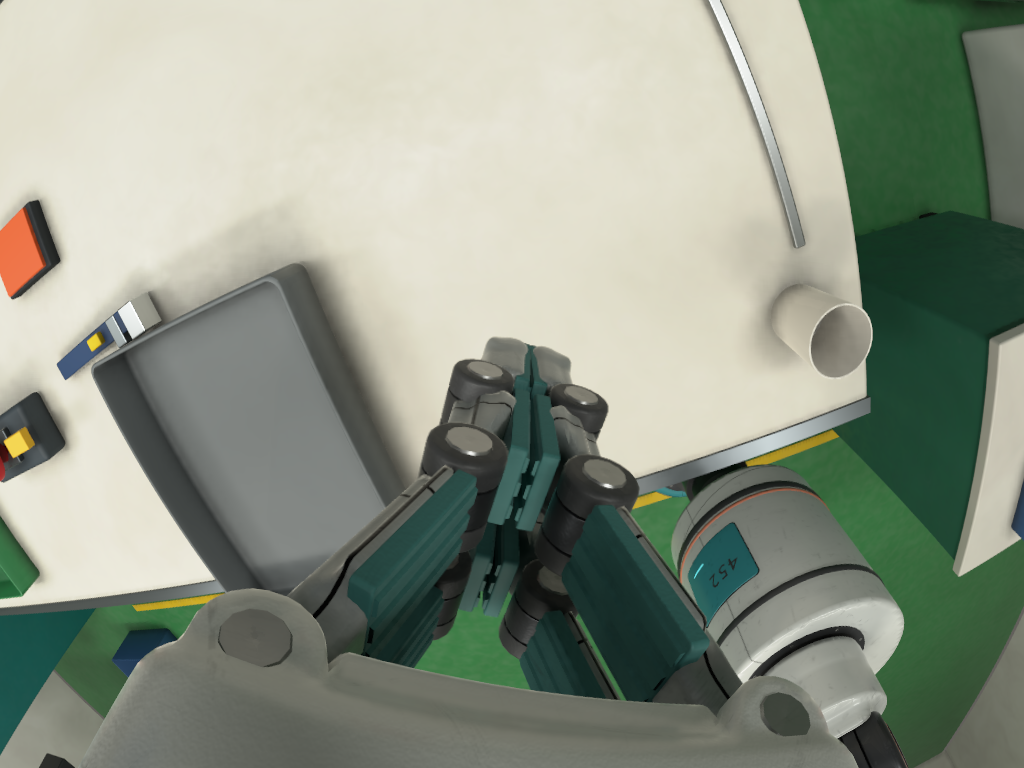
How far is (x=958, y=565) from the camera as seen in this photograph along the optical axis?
2.553 feet

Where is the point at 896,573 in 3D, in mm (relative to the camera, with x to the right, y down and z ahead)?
(1774, 874, 1890)

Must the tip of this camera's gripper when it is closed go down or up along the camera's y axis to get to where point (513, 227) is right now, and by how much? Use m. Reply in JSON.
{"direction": "up", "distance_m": 0.171}

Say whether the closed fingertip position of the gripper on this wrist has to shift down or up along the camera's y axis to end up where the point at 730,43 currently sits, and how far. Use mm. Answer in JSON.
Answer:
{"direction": "up", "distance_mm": 355}

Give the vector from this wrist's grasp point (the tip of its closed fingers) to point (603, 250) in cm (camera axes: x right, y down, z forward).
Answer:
(9.4, -15.1, 37.3)

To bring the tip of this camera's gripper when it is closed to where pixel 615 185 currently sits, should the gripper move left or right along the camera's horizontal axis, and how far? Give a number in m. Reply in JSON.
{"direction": "right", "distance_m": 0.104}

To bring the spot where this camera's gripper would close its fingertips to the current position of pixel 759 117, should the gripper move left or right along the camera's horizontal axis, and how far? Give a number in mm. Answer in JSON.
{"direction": "right", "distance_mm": 253}

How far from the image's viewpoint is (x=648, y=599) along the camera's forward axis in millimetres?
71

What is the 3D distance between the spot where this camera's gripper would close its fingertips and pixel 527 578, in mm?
50

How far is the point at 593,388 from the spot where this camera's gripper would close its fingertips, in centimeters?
44.4

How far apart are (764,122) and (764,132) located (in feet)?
0.035

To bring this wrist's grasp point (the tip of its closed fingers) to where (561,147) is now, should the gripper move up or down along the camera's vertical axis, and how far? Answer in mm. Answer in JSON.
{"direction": "up", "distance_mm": 246}

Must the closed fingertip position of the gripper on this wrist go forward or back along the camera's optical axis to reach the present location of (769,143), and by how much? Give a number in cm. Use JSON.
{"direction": "forward", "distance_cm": 31.5}

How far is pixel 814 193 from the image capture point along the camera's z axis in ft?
1.605

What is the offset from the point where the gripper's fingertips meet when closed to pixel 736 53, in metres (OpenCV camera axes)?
(0.226, -0.346, 0.278)

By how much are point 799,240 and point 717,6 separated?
0.263 m

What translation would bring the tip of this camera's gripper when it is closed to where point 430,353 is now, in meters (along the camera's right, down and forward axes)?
(-0.086, -0.049, 0.417)

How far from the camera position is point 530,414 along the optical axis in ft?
0.389

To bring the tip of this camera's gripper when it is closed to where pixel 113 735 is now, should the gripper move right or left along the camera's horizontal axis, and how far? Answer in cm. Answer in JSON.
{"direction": "left", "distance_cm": 3.2}
